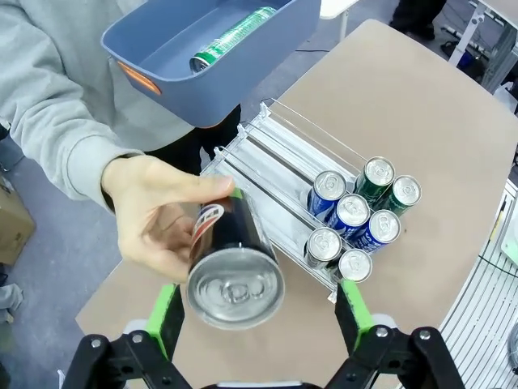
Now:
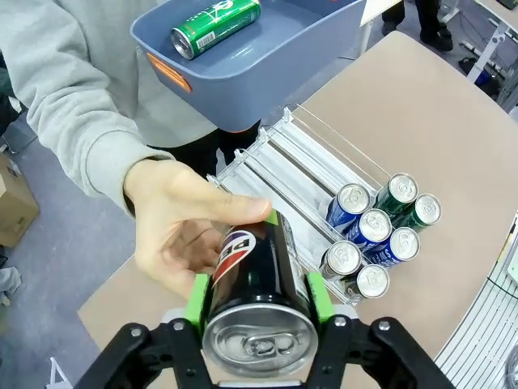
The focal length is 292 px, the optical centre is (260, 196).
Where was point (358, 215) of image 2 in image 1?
[336, 201]
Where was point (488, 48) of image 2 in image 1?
[468, 29]
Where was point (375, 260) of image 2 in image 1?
[358, 245]
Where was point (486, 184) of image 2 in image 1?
[469, 163]
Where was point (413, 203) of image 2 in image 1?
[391, 185]
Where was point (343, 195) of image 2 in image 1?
[319, 183]
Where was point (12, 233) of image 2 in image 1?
[10, 250]
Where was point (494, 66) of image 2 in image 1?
[478, 48]
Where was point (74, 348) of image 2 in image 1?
hidden
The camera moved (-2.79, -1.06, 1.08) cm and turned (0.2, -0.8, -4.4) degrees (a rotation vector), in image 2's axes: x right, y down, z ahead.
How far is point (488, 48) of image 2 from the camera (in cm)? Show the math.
Same point in image 1: (468, 29)
Lens distortion: too large to triangulate
Depth by eye ≈ 108.8 cm
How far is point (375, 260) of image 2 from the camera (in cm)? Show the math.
Same point in image 1: (358, 245)
Lens distortion: too large to triangulate
Depth by eye ≈ 46.9 cm
